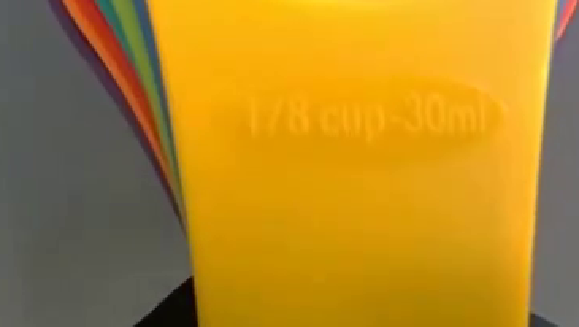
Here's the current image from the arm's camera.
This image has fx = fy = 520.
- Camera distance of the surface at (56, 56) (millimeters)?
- 128 mm from the camera.
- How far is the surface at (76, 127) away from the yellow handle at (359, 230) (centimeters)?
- Roughly 9.6 cm.
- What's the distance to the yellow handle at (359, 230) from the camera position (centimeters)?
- Maybe 5.8 cm.
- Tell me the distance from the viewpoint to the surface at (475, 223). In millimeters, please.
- Estimated at 58 mm.
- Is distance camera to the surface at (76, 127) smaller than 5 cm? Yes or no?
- No
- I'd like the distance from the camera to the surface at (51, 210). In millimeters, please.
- 129 mm from the camera.
